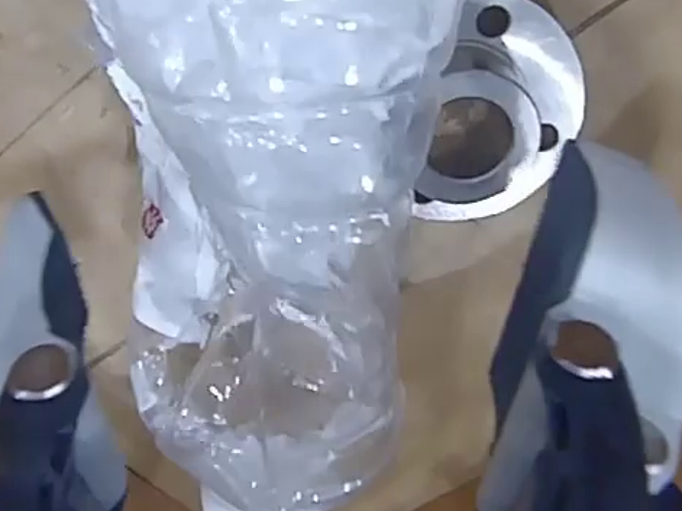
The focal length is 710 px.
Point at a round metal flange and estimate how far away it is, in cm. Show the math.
Location: (514, 74)
Endpoints: (484, 216), (535, 3)
Size in pixels = √((535 − 484)² + (216 − 3)²) = 219 px
Actual size ≈ 4.9 cm
Distance = focal length × actual size / size in pixels = 710 × 4.9 / 219 = 15.9 cm
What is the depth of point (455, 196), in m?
0.161
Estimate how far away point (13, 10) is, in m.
0.150
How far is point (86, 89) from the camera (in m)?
0.159
